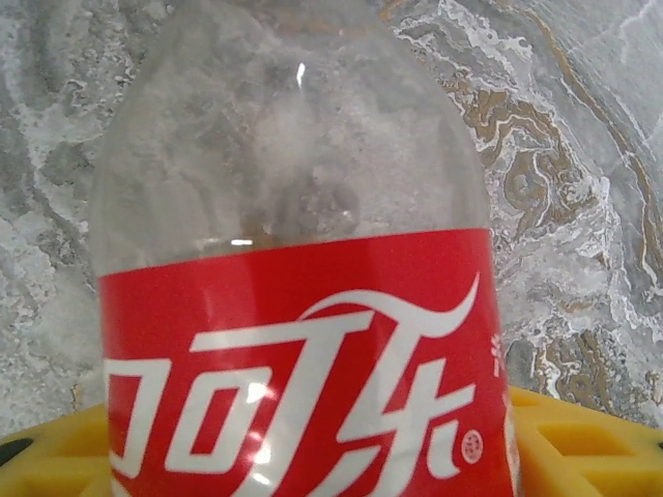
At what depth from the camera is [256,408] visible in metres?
0.046

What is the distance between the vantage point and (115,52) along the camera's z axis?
98 millimetres

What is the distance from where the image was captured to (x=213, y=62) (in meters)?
0.103

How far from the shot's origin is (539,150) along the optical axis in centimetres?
12.4

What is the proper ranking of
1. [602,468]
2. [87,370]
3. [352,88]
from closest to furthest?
[602,468] < [87,370] < [352,88]

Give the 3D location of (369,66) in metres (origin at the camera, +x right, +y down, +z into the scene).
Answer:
(0.009, -0.051, 0.113)

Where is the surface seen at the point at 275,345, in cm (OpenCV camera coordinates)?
(-0.7, 1.1, 4.7)

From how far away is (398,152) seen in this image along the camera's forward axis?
11.1 cm

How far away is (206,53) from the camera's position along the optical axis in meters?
0.103

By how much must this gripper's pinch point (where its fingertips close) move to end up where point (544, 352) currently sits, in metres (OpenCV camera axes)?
(0.060, -0.005, 0.026)

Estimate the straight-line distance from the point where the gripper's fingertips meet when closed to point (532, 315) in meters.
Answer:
0.064

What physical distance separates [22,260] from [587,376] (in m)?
0.154

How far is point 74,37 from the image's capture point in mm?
96

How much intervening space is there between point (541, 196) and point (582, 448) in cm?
7.6

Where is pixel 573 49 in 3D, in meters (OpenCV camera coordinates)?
(0.077, -0.065, 0.130)

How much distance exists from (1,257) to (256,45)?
0.079 metres

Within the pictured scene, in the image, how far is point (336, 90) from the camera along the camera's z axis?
11.0cm

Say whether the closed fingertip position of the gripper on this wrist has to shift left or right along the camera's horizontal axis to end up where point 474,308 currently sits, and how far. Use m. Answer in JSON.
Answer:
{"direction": "right", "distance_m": 0.018}

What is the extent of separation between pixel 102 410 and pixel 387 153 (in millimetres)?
88

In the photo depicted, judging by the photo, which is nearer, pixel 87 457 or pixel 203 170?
pixel 87 457

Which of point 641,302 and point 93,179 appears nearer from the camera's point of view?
point 93,179

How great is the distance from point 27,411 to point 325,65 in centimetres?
10.9

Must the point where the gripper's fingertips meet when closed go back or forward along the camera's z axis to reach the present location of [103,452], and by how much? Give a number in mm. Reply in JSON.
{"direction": "back", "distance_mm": 26}

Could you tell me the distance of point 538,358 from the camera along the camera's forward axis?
0.118 m

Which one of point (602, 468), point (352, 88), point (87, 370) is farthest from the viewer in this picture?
point (352, 88)

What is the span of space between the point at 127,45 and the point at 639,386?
0.175m

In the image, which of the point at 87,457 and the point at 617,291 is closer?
the point at 87,457
